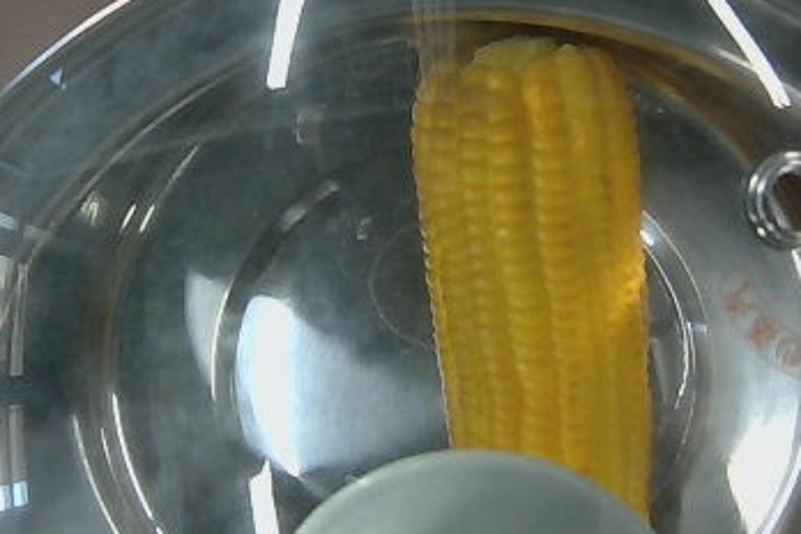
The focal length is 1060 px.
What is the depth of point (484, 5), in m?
0.192
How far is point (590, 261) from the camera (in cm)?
22.9
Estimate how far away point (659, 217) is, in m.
0.271
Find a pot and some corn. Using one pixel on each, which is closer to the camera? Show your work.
Pot: at (143, 332), depth ≈ 26.9 cm
Corn: at (523, 130), depth ≈ 22.3 cm
Comparison: 22.3 < 26.9
Closer: corn
